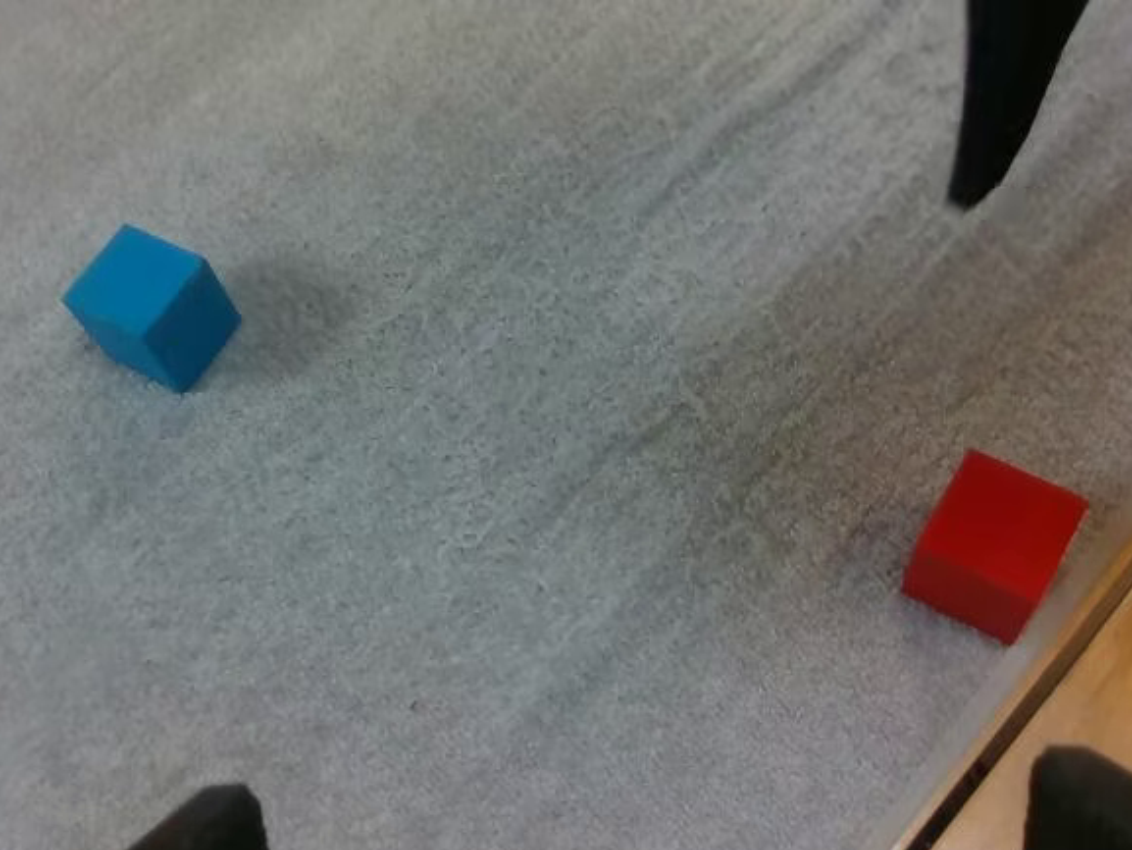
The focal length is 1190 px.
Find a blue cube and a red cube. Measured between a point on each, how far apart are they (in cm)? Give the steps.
Blue cube: pixel (154, 303), depth ≈ 44.0 cm
Red cube: pixel (993, 542), depth ≈ 36.7 cm
Difference in the image plane ≈ 29.5 cm
Depth difference = 44.0 - 36.7 = 7.3 cm
Distance = √(difference in the image plane² + depth difference²) = √(29.5² + 7.3²) = 30.4 cm
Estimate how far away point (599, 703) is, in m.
0.396
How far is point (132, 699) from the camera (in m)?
0.412
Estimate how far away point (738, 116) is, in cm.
50.7
